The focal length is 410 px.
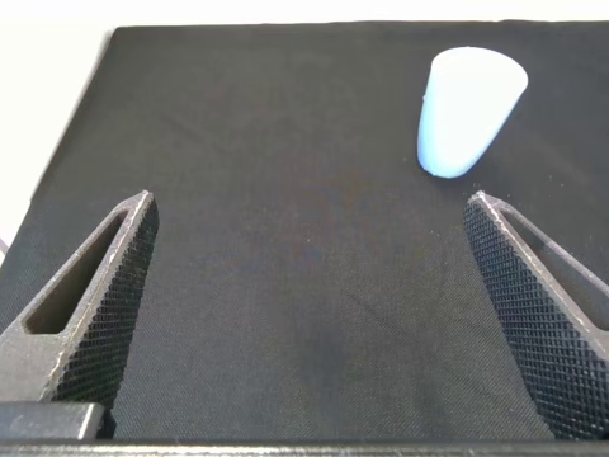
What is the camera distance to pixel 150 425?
267 millimetres

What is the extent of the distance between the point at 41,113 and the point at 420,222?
0.41 metres

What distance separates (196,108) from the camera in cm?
48.1

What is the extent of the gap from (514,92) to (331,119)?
19.3 centimetres

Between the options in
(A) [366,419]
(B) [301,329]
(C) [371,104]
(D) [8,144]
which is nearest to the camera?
(A) [366,419]

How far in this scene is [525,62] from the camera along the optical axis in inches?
22.06

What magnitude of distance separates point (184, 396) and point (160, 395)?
1.7cm

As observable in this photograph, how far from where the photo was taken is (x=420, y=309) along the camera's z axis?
1.086ft

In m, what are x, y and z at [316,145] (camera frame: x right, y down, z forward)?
(0.012, -0.090, 0.446)

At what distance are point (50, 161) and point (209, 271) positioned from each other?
0.23 metres

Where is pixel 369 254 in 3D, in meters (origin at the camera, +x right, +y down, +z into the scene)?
(0.056, 0.023, 0.361)

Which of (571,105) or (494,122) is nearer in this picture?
(494,122)

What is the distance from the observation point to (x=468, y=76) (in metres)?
0.38

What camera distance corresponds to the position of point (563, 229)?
0.39 meters

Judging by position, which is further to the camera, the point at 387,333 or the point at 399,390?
the point at 387,333

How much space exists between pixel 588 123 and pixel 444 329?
13.08 inches

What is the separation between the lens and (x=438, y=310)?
13.03 inches

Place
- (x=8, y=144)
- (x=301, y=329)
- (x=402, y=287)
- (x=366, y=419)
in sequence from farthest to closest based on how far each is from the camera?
(x=8, y=144) > (x=402, y=287) > (x=301, y=329) > (x=366, y=419)

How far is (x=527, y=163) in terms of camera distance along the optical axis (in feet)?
1.45

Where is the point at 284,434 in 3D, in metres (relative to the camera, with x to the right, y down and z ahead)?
(-0.013, 0.136, 0.269)

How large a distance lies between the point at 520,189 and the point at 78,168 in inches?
17.70

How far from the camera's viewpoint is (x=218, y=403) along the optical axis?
279mm

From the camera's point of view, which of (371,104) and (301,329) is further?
(371,104)
